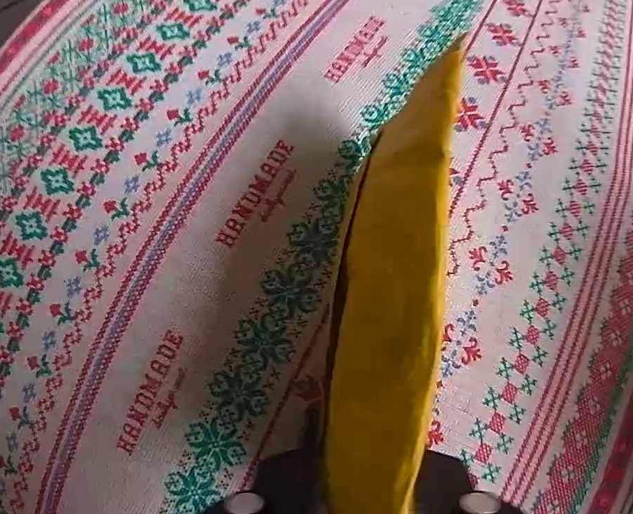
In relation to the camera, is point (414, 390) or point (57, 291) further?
point (57, 291)

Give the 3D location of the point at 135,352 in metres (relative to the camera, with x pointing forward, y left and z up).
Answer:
(0.122, 0.056, -0.028)

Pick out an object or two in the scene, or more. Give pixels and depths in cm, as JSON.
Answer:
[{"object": "yellow packet", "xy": [391, 344], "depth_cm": 8.7}]

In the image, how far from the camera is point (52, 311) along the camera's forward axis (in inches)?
4.78

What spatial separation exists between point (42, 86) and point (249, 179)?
0.329ft

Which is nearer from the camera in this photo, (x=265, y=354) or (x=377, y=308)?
(x=377, y=308)

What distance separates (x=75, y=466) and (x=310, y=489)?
0.278ft

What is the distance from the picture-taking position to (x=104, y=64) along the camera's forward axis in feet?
0.47

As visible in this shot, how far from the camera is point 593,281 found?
0.479 feet

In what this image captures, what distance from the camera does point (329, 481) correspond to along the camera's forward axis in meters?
0.09

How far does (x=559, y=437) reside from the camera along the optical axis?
13.0cm

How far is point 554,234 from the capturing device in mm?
148

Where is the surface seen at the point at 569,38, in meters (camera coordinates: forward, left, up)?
(0.176, -0.126, 0.121)

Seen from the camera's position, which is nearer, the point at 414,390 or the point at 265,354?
the point at 414,390

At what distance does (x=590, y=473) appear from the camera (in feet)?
0.42

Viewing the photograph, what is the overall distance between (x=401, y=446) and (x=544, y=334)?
88 mm

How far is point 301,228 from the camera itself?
0.14 meters

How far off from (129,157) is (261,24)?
0.07m
